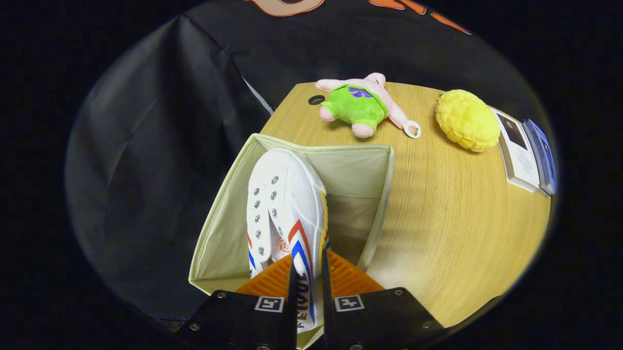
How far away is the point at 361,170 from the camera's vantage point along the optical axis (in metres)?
0.241

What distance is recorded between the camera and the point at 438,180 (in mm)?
297

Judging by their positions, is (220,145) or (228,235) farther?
(220,145)

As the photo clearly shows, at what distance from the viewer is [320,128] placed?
505 mm

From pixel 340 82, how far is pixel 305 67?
15.91 inches

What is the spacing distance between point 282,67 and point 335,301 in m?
0.958

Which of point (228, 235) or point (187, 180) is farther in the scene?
point (187, 180)

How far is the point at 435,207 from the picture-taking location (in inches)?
10.74

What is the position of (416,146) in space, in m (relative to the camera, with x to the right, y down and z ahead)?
(0.258, -0.085, 0.358)

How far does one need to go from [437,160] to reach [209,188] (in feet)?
3.053

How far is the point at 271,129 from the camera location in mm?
601

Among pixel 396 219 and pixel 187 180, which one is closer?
pixel 396 219

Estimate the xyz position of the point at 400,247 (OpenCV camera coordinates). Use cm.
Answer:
(17.0, 15.6, 26.3)

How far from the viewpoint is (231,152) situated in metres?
0.854

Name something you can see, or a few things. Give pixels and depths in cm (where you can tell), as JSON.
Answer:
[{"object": "pink starfish plush toy", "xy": [360, 104], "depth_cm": 35.9}, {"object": "wooden desk", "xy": [440, 223], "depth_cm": 25.0}, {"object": "open beige fabric storage box", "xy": [223, 239], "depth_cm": 22.9}, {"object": "yellow knobbly plush", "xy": [467, 120]}, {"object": "white canvas sneaker", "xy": [285, 207]}]

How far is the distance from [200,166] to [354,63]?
0.885 metres

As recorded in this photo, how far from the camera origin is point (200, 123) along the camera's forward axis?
26.15 inches

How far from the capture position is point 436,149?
1.077 feet
